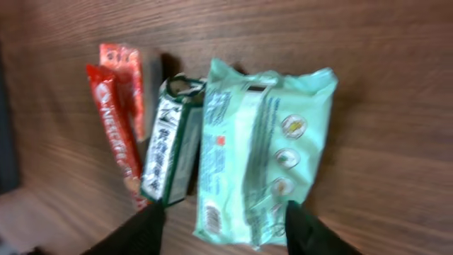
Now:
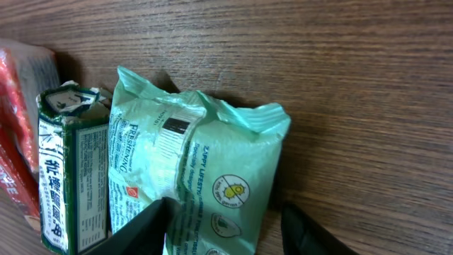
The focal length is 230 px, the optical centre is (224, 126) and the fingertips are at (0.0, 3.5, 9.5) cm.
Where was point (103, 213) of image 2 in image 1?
[188, 176]
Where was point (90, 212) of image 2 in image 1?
[182, 173]
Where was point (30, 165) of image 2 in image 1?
[138, 135]
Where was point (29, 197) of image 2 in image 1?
[134, 161]
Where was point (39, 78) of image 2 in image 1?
[153, 71]
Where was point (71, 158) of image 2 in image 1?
[182, 128]
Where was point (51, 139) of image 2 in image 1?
[169, 113]
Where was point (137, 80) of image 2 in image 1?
[225, 67]
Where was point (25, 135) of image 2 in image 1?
[138, 112]
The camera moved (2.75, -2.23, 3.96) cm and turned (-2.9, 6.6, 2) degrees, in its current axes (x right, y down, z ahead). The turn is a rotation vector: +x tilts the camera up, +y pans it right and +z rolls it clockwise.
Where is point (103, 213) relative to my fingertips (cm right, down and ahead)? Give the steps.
In image 1: (188, 176)
Lens distortion: small
With the camera's turn undone = (188, 176) rotated by (2.9, -6.6, -2) degrees = (162, 167)
Disparity in x = 162 - 103 = 59 px
Pixels from centre = 162 - 224 = -62 px
Depth = (focal length * move right - pixels from centre * move ahead) / disparity = (230 * 2.75 - (-62) * 3.96) / 59 = (632.5 - (-245.52)) / 59 = 878.02 / 59 = 14.9 cm
Right of the camera = (x - centre x) * depth / focal length = (103 - 224) * 14.9 / 230 = -7.8 cm
Down from the camera = (y - centre y) * depth / focal length = (213 - 126) * 14.9 / 230 = 5.6 cm
Offset = (right, down, depth) - fingertips = (-7.8, 5.6, 14.9) - (0.0, 3.5, 9.5) = (-7.8, 2.1, 5.4) cm
Between the fingers? no
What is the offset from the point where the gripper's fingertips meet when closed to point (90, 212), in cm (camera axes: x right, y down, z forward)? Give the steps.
In image 1: (182, 173)
Lens distortion: small
With the camera's turn undone = (182, 173) rotated by (2.9, -6.6, -2) degrees = (156, 164)
Disparity in x = 156 - 90 = 66 px
Pixels from centre = 156 - 224 = -68 px
Depth = (focal length * move right - pixels from centre * move ahead) / disparity = (230 * 2.75 - (-68) * 3.96) / 66 = (632.5 - (-269.28)) / 66 = 901.78 / 66 = 13.7 cm
Right of the camera = (x - centre x) * depth / focal length = (90 - 224) * 13.7 / 230 = -8.0 cm
Down from the camera = (y - centre y) * depth / focal length = (212 - 126) * 13.7 / 230 = 5.1 cm
Offset = (right, down, depth) - fingertips = (-8.0, 5.1, 13.7) - (0.0, 3.5, 9.5) = (-8.0, 1.6, 4.2) cm
Between the fingers? no
